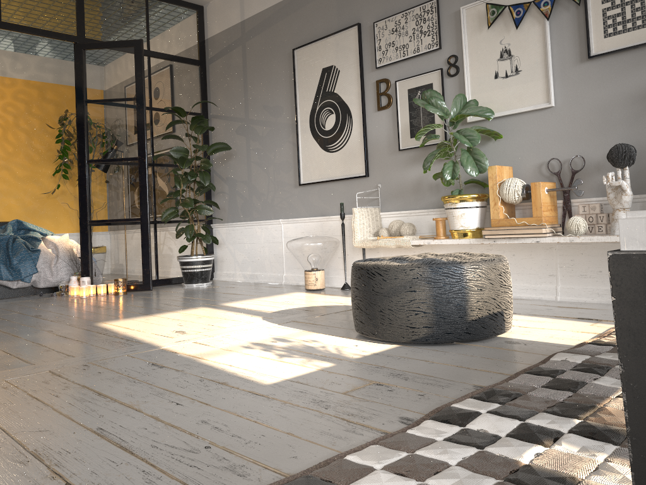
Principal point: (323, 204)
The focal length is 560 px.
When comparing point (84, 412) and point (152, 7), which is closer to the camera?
point (84, 412)

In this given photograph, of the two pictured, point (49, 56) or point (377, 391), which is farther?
point (49, 56)

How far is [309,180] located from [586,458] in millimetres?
3910

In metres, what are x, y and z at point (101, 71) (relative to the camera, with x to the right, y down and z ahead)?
(-2.05, -1.23, 5.15)

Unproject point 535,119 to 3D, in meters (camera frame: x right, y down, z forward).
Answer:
(1.31, -0.53, 3.45)

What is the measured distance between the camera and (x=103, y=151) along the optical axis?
5122 millimetres

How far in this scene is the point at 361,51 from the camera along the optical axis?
446cm

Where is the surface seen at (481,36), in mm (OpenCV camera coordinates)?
(1049, -1109, 3689)

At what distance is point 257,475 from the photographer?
1158 mm

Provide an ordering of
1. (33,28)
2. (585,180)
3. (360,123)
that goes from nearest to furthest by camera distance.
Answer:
(585,180), (360,123), (33,28)

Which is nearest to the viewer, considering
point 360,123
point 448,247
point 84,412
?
point 84,412

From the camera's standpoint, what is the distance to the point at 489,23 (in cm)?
360

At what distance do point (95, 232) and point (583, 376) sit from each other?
4473 millimetres

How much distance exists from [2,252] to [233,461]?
4.71 metres

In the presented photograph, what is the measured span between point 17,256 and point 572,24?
4.84 m

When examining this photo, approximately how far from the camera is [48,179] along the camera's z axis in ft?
24.4

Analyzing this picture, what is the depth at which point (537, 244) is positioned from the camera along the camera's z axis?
3.45 m

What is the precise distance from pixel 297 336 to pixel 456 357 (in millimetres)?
838

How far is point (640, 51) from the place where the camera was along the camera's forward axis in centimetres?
303

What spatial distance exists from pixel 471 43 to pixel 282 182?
219 cm

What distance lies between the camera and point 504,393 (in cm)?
155

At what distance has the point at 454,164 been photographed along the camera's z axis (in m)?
3.46
